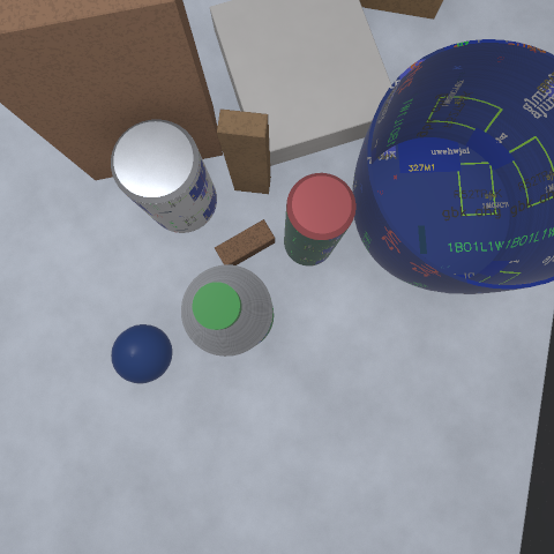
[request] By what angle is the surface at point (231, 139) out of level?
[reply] Approximately 89 deg
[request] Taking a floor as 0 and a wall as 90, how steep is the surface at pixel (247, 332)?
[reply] Approximately 58 deg
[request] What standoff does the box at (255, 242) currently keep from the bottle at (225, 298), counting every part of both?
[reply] Approximately 16 millimeters
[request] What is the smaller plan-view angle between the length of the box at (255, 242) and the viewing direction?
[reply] Approximately 60 deg
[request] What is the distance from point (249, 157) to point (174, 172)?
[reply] Approximately 66 millimeters
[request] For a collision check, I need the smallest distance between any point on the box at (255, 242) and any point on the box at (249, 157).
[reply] Approximately 35 millimeters
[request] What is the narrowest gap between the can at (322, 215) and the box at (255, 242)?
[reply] Approximately 9 millimeters
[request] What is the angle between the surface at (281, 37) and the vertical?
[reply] Approximately 90 deg
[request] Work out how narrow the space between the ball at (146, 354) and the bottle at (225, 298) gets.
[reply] Approximately 38 millimeters
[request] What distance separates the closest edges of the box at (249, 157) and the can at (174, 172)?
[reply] Approximately 20 millimeters
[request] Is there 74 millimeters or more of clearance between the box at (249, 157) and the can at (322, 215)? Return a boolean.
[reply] False
